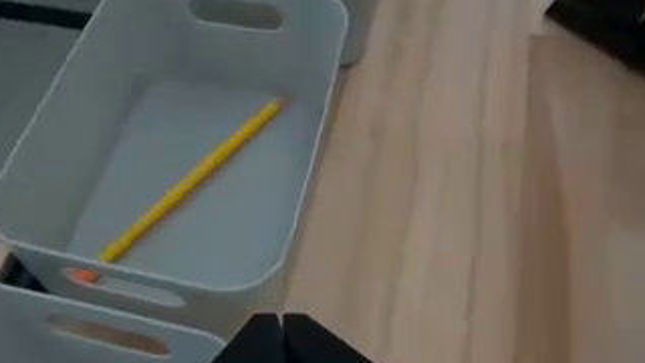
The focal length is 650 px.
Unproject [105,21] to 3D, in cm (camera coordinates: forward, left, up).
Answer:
(36.6, 12.4, 9.1)

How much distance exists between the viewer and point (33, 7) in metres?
1.756

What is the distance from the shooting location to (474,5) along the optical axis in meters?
0.502

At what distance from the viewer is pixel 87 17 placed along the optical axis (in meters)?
1.742

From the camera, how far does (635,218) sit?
392 mm

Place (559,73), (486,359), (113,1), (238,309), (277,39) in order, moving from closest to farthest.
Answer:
(238,309), (486,359), (113,1), (277,39), (559,73)

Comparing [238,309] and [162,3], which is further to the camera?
[162,3]

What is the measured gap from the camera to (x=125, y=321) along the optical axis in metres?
0.247

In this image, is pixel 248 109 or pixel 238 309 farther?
pixel 248 109

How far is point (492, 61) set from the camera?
18.36 inches

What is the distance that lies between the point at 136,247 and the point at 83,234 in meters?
0.032

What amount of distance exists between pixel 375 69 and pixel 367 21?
0.035m

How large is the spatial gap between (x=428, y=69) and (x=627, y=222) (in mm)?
156

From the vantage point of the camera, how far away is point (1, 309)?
25.5 centimetres

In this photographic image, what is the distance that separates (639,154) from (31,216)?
13.91 inches

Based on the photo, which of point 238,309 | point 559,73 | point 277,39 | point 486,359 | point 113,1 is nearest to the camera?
point 238,309

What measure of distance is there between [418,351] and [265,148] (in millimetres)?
152

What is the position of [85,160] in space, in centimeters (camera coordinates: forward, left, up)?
(36.6, 13.7, 1.3)

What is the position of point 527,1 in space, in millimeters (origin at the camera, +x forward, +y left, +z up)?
(507, -145, 129)

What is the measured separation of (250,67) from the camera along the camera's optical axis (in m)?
0.417

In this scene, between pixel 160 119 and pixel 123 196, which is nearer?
pixel 123 196

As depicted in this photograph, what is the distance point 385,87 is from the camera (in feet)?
1.467

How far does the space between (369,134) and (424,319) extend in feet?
0.424
